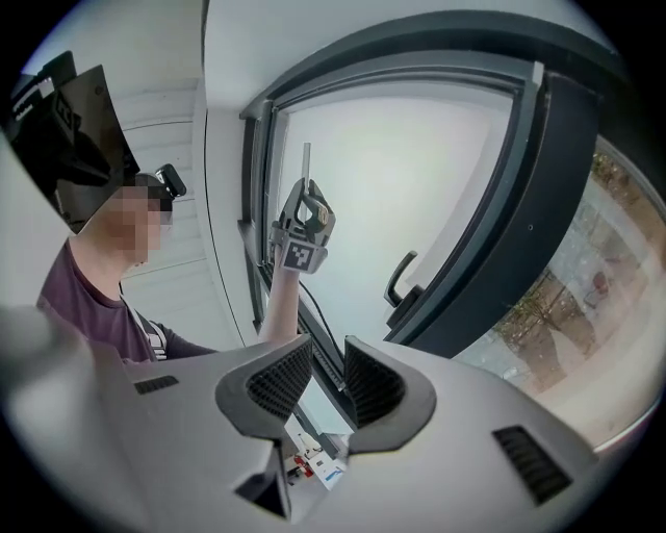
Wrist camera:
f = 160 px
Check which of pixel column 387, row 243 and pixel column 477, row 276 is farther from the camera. Pixel column 387, row 243.
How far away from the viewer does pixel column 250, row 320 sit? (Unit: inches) About 87.0 inches.
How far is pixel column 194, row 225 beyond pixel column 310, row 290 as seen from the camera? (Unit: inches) About 22.3 inches.
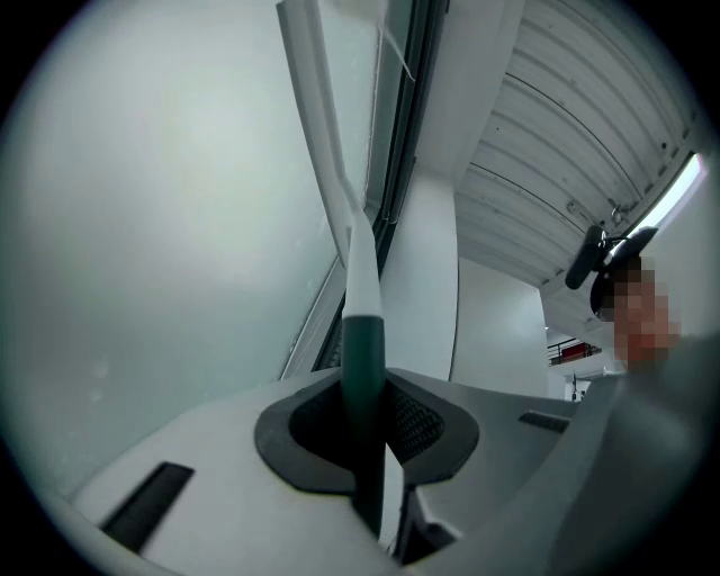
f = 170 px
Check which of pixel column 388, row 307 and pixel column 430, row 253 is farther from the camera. Pixel column 430, row 253.
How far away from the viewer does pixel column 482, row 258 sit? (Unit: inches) About 65.3 inches.
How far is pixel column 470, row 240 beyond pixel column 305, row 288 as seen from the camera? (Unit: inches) About 48.3 inches.
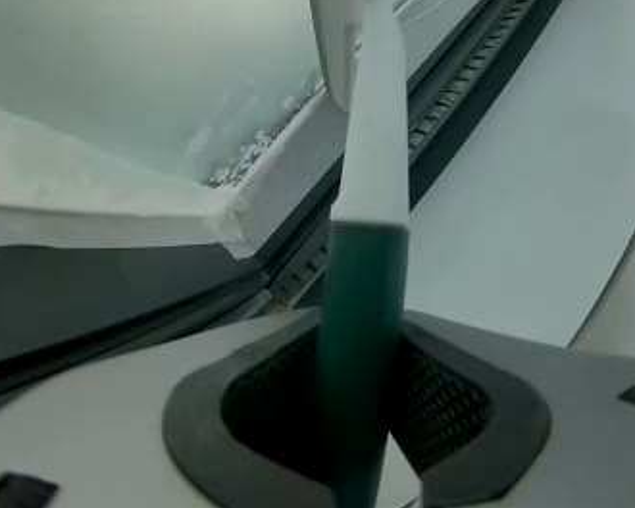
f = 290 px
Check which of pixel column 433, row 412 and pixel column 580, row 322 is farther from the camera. Pixel column 580, row 322.
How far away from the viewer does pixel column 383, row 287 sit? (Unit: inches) About 3.3 inches.
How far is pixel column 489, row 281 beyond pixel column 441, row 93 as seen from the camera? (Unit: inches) About 2.9 inches.
